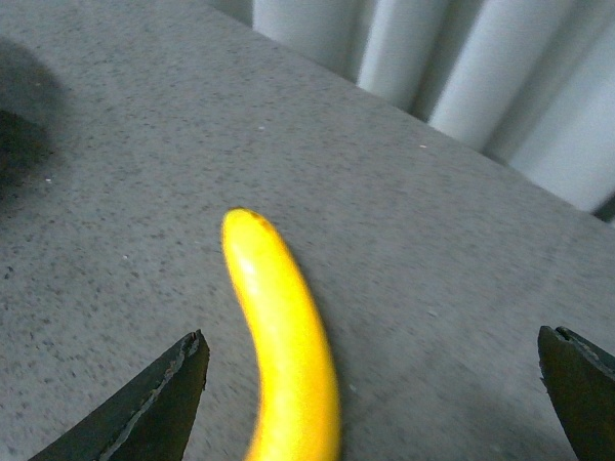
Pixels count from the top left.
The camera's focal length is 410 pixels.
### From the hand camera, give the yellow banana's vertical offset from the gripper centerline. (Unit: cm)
down: 8.9

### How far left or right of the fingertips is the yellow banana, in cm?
left: 2.3

